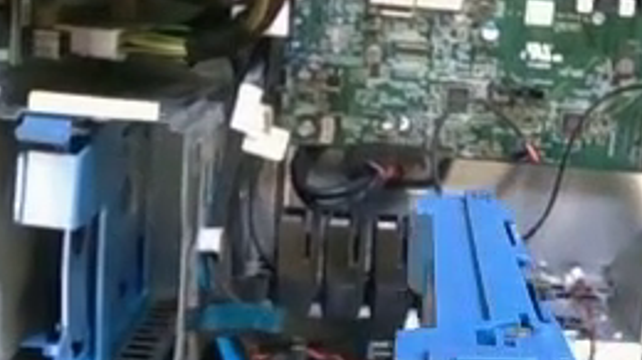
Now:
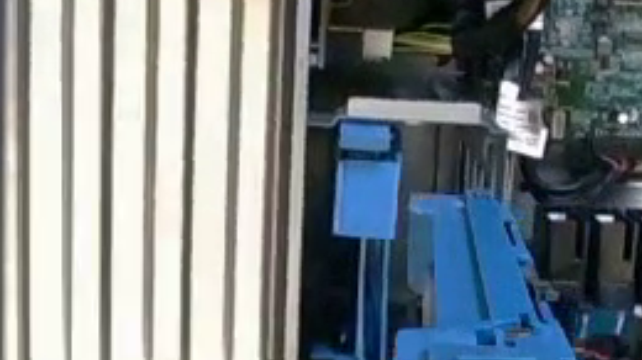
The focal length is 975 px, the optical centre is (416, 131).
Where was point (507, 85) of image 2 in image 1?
[247, 87]
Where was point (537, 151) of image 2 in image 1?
[275, 153]
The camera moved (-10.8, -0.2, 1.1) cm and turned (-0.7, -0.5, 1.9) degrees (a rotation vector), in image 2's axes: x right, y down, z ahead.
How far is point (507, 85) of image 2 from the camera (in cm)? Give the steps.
Match in image 1: (247, 87)
Lens distortion: small
With the camera's turn undone = (247, 87) rotated by (0.7, 0.5, -1.9) degrees = (254, 81)
Parallax in x = 254 - 507 = -253 px
Pixels from centre = 254 - 416 = -162 px
Depth = (focal length * move right - pixels from centre * move ahead) / parallax = (975 * (-10.8) - (-162) * 1.1) / (-253) = (-10530 - (-178.2)) / (-253) = -10351.8 / (-253) = 40.9 cm
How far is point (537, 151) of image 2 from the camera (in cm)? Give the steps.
Match in image 1: (275, 153)
Lens distortion: small
With the camera's turn undone = (275, 153) rotated by (0.7, 0.5, -1.9) degrees = (284, 146)
Parallax in x = 284 - 537 = -253 px
Pixels from centre = 284 - 416 = -132 px
Depth = (focal length * move right - pixels from centre * move ahead) / parallax = (975 * (-10.8) - (-132) * 1.1) / (-253) = (-10530 - (-145.2)) / (-253) = -10384.8 / (-253) = 41.0 cm
